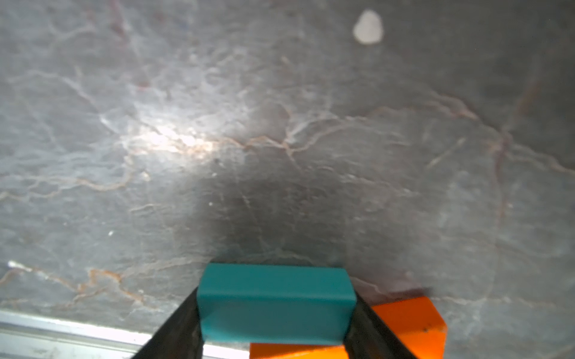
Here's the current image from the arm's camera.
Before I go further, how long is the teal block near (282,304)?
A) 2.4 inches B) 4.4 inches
A
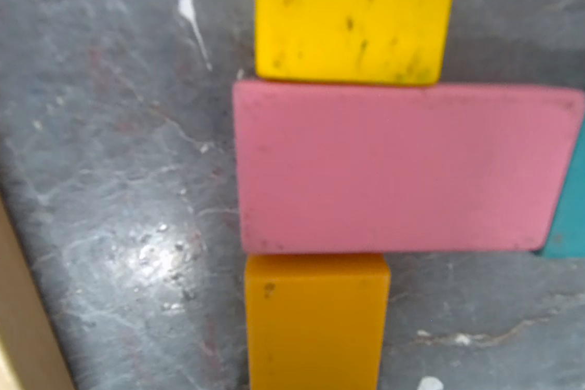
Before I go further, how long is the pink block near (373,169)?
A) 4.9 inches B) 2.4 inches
B
